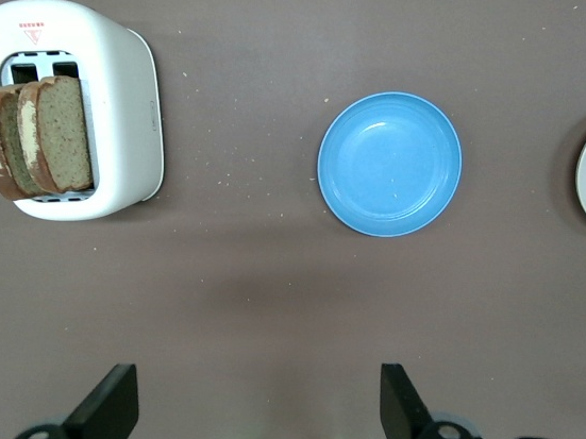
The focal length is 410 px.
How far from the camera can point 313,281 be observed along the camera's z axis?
62.5 centimetres

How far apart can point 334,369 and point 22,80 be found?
0.571m

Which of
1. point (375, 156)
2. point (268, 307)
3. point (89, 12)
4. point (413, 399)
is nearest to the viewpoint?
point (413, 399)

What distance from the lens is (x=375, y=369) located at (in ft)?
2.165

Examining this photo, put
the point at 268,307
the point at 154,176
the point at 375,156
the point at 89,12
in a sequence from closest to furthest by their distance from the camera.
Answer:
the point at 89,12, the point at 154,176, the point at 375,156, the point at 268,307

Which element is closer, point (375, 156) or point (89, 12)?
point (89, 12)

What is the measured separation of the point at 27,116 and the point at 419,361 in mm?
617

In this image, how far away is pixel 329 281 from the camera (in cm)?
62.6

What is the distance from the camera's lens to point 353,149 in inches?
22.61

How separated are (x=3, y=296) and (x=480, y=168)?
29.13 inches

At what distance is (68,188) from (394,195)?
41.1cm

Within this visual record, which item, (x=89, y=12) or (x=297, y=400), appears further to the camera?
(x=297, y=400)

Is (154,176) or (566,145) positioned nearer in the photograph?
(154,176)

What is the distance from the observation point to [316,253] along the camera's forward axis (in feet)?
2.020

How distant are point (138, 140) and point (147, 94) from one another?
0.232 ft

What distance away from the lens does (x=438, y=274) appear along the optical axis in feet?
2.054

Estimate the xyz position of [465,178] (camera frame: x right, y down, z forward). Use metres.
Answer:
(0.248, -0.060, 0.595)

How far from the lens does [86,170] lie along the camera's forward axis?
1.396 ft

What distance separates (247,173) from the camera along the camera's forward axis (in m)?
0.588

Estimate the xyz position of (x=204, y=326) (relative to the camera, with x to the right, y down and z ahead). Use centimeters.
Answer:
(-13.7, 16.7, 63.9)

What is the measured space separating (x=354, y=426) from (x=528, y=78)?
59.4cm

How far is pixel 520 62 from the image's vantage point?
56.1 cm

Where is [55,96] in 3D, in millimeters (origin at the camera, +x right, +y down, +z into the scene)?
(-216, -113, 369)
